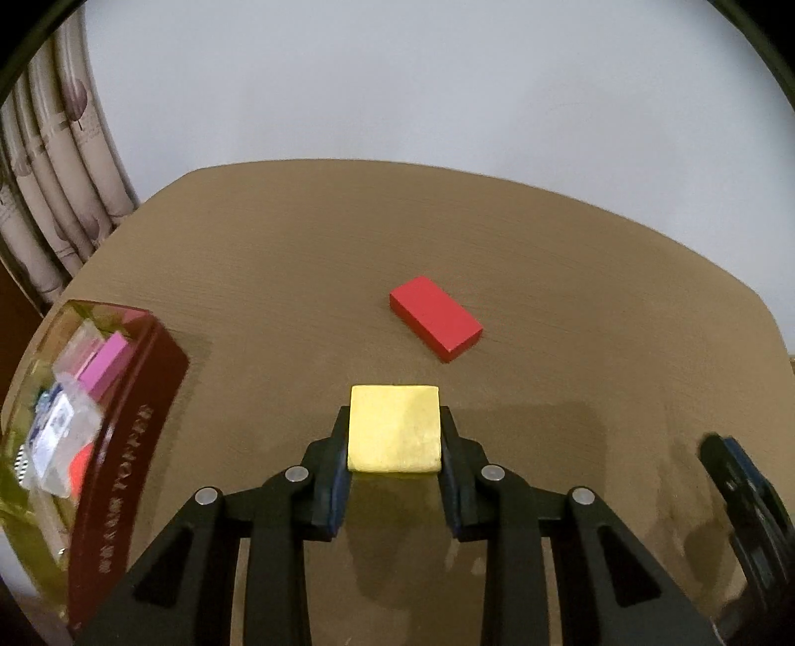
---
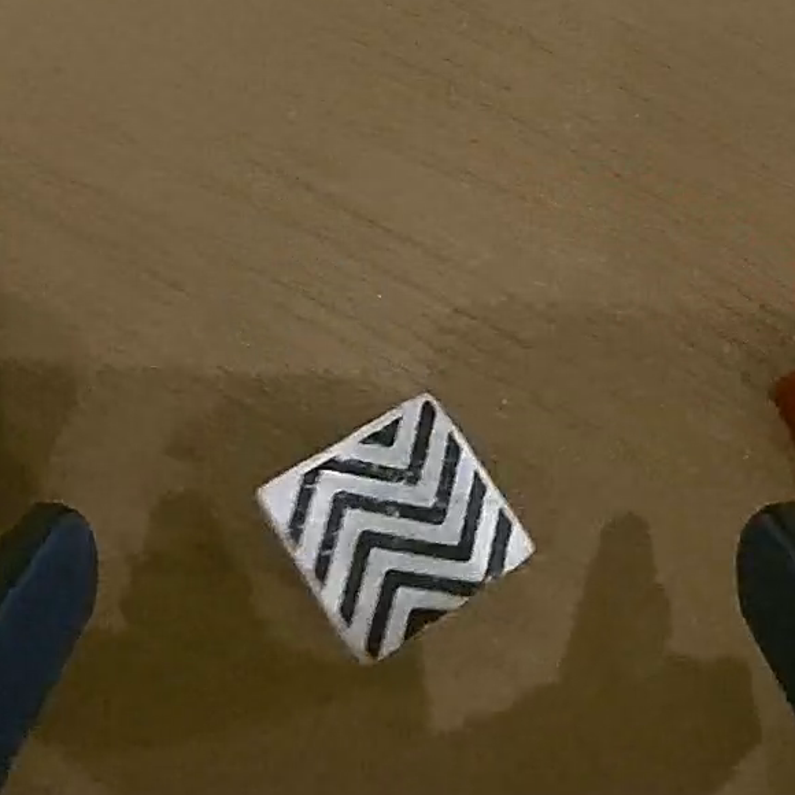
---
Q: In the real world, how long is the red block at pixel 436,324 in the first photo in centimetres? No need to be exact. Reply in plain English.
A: About 6 cm, I think.
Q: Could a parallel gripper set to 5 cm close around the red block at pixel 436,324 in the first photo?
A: yep
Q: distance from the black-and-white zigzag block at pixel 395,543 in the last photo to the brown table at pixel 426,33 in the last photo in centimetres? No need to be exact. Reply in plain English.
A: The distance is about 11 cm.
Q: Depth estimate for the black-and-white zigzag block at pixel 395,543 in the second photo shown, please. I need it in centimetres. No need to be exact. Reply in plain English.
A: It's about 14 cm away.
